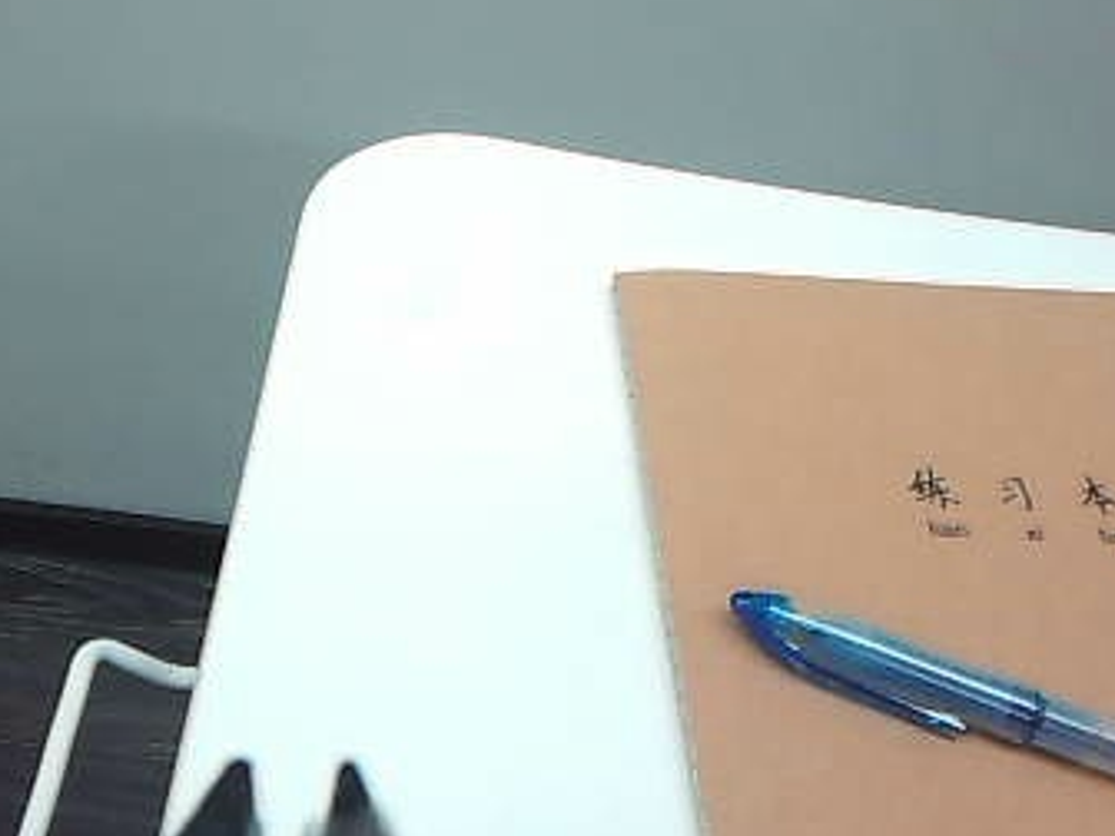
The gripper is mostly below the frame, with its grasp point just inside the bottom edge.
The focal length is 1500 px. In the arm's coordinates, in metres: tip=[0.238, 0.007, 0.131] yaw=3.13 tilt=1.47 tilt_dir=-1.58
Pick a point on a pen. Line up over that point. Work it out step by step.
Pen: at (1073, 734)
Spot straight below the gripper: below the image
Error right in the image ~ 0.145 m
Error up in the image ~ 0.143 m
Image right, in the arm's axes = (cos(yaw), sin(yaw)) = (cos(3.13), sin(3.13)) = (-1.000, 0.012)
Image up, in the arm's axes = (-sin(yaw), cos(yaw)) = (-0.012, -1.000)
Move = error right * image right + error up * image up = 0.145 * (-1.000, 0.012) + 0.143 * (-0.012, -1.000) = (-0.147, -0.141) m
Goal = tip + move = (0.238, 0.007) + (-0.147, -0.141) = (0.091, -0.134) m
Length of the move = sqrt((-0.147)**2 + (-0.141)**2) = 0.204 m
Already lined up (within 0.02 m)? 0.204 >= 0.02, so no
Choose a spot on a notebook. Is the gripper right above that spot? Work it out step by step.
Notebook: at (1007, 409)
Spot straight below the gripper: below the image
Error right in the image ~ 0.163 m
Error up in the image ~ 0.246 m
Image right, in the arm's axes = (cos(yaw), sin(yaw)) = (cos(3.13), sin(3.13)) = (-1.000, 0.012)
Image up, in the arm's axes = (-sin(yaw), cos(yaw)) = (-0.012, -1.000)
Move = error right * image right + error up * image up = 0.163 * (-1.000, 0.012) + 0.246 * (-0.012, -1.000) = (-0.166, -0.244) m
Goal = tip + move = (0.238, 0.007) + (-0.166, -0.244) = (0.072, -0.237) m
Length of the move = sqrt((-0.166)**2 + (-0.244)**2) = 0.295 m
Lined up (within 0.02 m)? 0.295 >= 0.02, so no
